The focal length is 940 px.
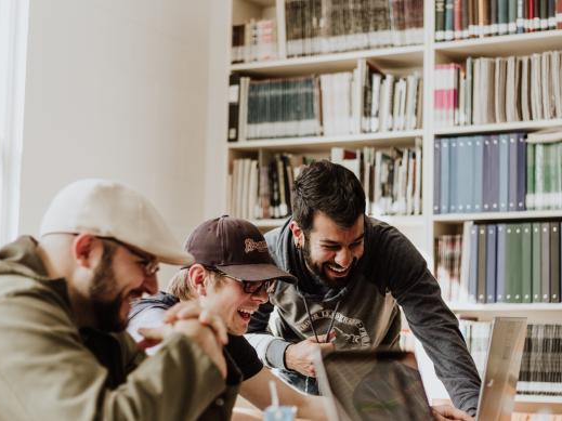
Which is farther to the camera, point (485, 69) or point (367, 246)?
point (485, 69)

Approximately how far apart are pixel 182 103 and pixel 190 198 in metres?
0.47

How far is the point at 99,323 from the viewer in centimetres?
160

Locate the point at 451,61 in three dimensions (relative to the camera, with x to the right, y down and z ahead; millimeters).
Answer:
(785, -690, 4294)

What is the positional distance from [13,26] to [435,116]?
1804mm

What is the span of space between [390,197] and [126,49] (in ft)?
4.47

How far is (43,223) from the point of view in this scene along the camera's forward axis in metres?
1.63

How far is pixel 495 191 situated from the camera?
3.98 meters

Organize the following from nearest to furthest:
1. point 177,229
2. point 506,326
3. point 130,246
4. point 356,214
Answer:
point 130,246, point 506,326, point 356,214, point 177,229

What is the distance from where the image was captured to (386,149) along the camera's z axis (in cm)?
435

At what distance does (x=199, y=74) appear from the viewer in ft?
15.4

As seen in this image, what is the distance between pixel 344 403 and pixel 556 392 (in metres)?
2.40

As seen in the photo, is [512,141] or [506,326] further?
[512,141]

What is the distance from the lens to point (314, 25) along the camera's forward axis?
448 centimetres

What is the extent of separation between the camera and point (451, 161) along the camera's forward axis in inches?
160

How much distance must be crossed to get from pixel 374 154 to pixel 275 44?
77cm

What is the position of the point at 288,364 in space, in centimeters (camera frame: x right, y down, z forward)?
(2, 43, 261)

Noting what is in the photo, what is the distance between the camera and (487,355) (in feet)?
6.50

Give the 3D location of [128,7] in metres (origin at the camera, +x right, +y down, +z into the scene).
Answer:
(-0.69, -0.92, 4.26)

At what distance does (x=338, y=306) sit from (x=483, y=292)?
1352 millimetres

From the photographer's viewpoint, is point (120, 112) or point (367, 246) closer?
point (367, 246)

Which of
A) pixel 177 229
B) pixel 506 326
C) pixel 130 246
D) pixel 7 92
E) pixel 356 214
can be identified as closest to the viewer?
pixel 130 246

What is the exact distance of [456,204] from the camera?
4045mm
